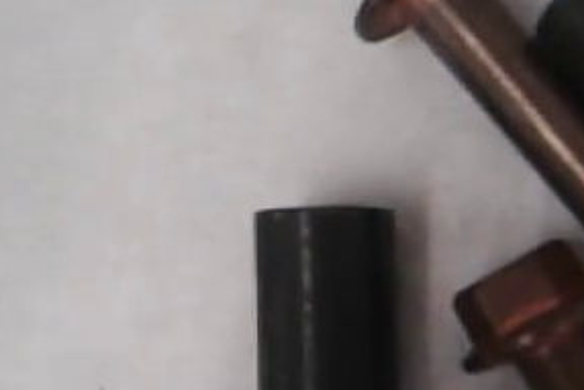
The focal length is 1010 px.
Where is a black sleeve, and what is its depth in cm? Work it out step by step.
Location: (329, 348)
Opposite edges: (257, 350), (398, 347)
Span in pixels = sqrt((398 - 257)^2 + (350 - 347)^2) = 141 px
True span ≈ 1.7 cm
Depth = focal length * true span / span in pixels = 1010 * 1.7 / 141 = 12.2 cm
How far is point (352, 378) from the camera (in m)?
0.12
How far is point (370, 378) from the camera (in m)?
0.12
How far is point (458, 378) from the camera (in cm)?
12.6
